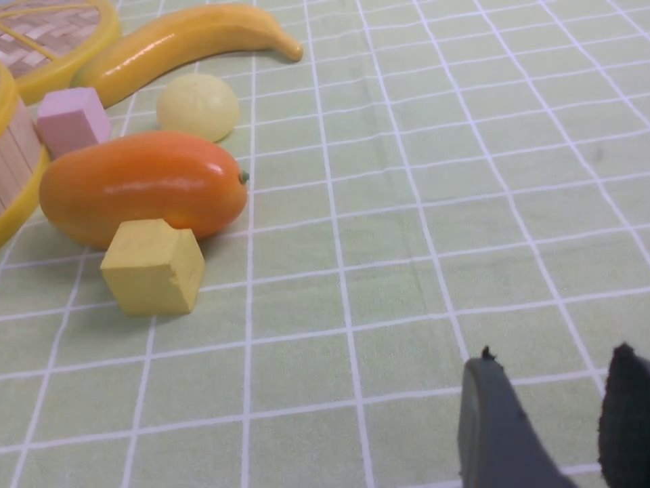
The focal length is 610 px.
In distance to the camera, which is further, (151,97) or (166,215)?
(151,97)

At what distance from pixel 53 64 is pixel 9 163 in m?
0.16

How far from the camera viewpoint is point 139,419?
249 millimetres

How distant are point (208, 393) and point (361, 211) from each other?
12.7 cm

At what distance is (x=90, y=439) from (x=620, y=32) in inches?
16.21

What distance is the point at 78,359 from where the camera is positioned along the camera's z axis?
27.6cm

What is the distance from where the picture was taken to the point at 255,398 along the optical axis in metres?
0.25

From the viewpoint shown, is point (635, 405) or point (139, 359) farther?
point (139, 359)

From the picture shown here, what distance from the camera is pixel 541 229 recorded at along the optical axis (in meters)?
0.30

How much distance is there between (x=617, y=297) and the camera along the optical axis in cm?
26.2

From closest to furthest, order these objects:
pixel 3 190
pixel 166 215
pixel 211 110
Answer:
pixel 166 215 < pixel 3 190 < pixel 211 110

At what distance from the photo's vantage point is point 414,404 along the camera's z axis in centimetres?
23.7

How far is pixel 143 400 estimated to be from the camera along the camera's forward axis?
255 mm

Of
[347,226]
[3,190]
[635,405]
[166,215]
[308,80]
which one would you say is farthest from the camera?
[308,80]

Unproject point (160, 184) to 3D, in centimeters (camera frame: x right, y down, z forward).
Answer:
(-8.0, -2.9, 29.5)

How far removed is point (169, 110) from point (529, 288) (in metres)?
0.24

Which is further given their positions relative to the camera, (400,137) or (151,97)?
(151,97)

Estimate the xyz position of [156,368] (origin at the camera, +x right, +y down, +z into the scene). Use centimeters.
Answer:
(-7.4, 5.4, 26.6)

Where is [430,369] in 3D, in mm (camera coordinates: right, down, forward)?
(42, 51, 248)

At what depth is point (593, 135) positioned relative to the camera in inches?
13.61

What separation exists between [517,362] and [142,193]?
0.611 ft

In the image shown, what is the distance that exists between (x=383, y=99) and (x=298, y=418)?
239 mm

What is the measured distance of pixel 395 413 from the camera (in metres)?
0.23
